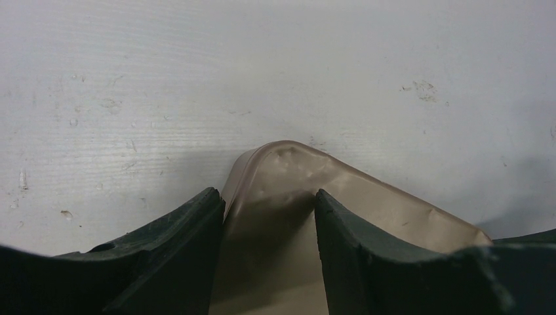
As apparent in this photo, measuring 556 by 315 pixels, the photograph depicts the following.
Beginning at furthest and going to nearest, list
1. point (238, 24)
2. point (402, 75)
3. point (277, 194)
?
point (402, 75) → point (238, 24) → point (277, 194)

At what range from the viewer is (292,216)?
0.491ft

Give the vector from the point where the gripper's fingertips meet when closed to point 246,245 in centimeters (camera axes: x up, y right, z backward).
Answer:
(-2.6, -1.0, 0.5)

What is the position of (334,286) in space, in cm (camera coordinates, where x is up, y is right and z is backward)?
(-4.2, 1.9, -9.4)

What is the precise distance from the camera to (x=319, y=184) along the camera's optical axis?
15.2cm

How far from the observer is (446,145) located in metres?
0.262

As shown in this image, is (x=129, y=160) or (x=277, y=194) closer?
(x=277, y=194)

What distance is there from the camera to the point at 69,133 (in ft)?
0.577

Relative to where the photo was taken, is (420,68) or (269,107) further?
(420,68)

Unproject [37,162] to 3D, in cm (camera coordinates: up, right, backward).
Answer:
(-0.1, -14.5, -17.1)

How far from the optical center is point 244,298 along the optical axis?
15.0cm

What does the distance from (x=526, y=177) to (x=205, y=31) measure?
34.1 centimetres

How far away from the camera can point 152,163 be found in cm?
18.9

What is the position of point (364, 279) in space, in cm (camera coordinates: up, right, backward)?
(-2.6, 1.9, -6.1)

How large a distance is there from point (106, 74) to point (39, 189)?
8.2 centimetres

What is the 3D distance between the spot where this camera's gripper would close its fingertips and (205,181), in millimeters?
67

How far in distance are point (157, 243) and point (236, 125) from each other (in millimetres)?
138

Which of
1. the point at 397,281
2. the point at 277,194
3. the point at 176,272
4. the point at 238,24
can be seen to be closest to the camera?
the point at 397,281

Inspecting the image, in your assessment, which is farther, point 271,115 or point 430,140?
point 430,140

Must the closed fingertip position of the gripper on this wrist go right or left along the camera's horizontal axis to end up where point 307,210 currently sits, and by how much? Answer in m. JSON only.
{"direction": "right", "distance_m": 0.022}

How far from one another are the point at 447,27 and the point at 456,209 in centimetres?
17.2

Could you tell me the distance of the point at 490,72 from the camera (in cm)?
28.0

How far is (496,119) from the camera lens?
11.06 inches

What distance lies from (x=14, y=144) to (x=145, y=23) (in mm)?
110

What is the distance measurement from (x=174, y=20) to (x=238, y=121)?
82 mm

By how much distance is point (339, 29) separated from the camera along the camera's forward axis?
23.3 centimetres

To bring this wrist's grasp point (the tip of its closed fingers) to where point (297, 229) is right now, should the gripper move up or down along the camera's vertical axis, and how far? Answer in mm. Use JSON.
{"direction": "down", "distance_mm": 19}
